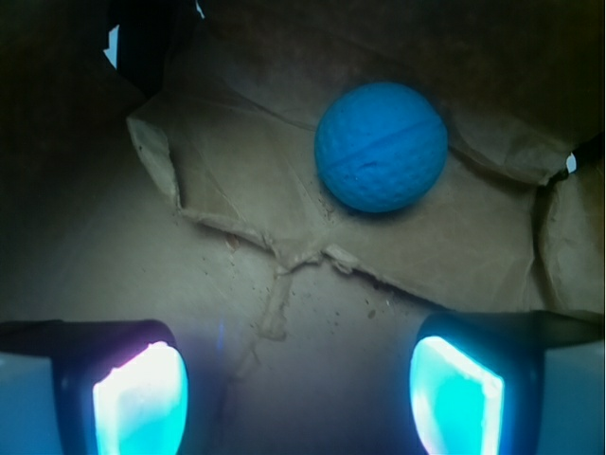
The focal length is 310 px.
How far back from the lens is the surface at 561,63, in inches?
3.5 in
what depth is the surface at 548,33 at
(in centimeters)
8.3 cm
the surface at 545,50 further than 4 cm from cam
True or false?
true
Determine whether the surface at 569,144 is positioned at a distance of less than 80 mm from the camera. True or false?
false
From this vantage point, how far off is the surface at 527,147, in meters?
0.111 m
